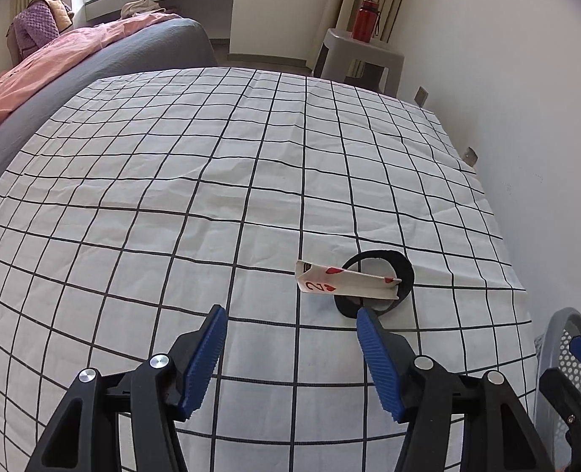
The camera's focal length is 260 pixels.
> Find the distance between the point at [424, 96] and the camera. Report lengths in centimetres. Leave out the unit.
96.2
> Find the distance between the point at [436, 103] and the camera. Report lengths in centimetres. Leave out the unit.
87.6
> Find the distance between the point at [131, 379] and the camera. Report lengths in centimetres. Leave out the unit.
6.5
